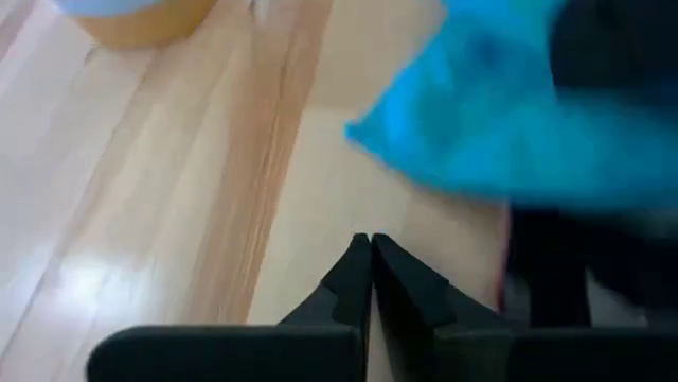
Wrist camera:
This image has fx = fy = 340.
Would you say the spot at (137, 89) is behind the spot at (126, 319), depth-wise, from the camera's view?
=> yes
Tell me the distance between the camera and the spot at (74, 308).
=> 11.5 cm
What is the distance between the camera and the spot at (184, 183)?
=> 12.4 cm
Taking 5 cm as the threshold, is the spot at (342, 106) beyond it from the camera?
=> yes
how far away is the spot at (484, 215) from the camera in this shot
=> 10.6 cm
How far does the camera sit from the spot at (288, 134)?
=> 12.7 cm
